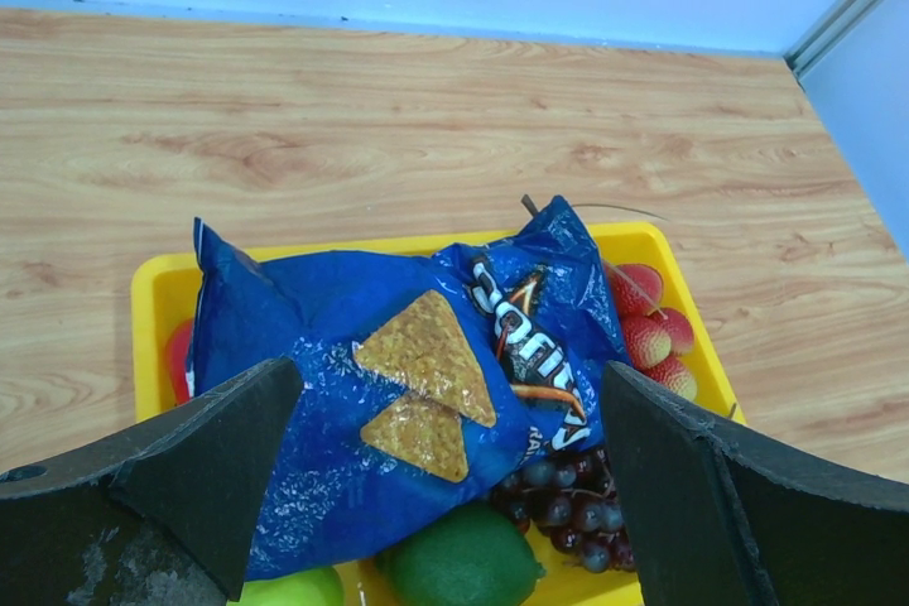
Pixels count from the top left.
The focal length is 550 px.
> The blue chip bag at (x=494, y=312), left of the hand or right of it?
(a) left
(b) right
(b)
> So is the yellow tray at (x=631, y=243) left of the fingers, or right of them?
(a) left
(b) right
(b)
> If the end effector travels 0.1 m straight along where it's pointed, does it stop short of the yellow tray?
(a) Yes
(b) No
(a)
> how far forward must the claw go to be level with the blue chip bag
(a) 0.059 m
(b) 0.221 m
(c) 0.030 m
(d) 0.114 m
(d)
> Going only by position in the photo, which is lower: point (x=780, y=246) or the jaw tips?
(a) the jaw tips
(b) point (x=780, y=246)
(a)
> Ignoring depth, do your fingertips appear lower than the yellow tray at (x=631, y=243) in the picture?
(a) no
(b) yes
(b)
